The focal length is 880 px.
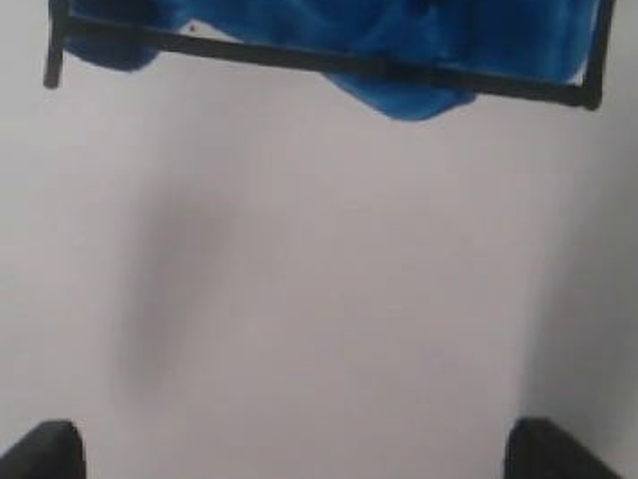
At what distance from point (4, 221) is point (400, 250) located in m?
0.06

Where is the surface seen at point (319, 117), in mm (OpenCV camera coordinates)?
(0, -18, 132)

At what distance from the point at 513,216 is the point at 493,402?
27 mm

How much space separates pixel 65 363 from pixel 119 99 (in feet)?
0.14

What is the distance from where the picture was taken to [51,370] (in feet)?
0.45

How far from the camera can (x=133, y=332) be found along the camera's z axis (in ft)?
0.44

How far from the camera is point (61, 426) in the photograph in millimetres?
116

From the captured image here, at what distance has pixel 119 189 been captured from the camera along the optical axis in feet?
0.45

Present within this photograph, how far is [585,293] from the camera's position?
0.411ft

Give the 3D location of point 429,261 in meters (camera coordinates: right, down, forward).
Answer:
(0.016, 0.003, 0.129)

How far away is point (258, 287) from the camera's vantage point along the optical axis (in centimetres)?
13.2

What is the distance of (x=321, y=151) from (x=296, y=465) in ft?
0.15

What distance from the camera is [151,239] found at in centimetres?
13.5

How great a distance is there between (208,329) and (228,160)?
0.085 ft

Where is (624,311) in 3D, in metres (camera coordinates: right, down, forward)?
(0.042, 0.010, 0.124)

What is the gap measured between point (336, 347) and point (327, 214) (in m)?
0.02

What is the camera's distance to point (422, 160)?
13.0 centimetres

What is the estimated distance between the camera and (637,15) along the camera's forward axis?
0.13 m
